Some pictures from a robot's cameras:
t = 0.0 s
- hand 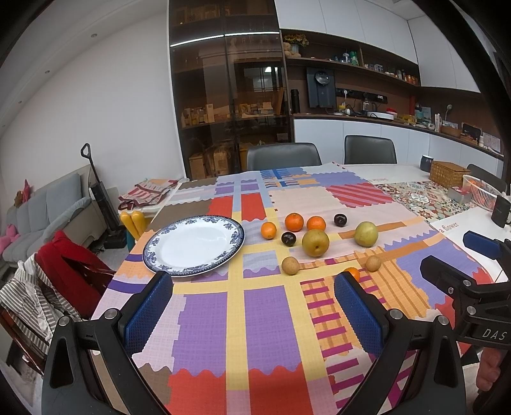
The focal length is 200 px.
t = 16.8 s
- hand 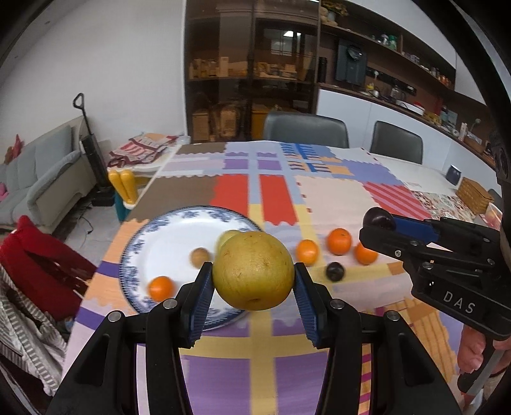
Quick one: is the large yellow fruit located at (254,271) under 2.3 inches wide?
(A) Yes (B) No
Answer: (A)
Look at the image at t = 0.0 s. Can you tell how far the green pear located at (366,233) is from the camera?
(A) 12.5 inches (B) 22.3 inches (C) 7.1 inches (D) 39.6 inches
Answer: (A)
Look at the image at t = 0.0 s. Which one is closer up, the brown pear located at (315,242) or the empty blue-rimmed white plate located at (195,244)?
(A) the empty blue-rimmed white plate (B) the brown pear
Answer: (B)
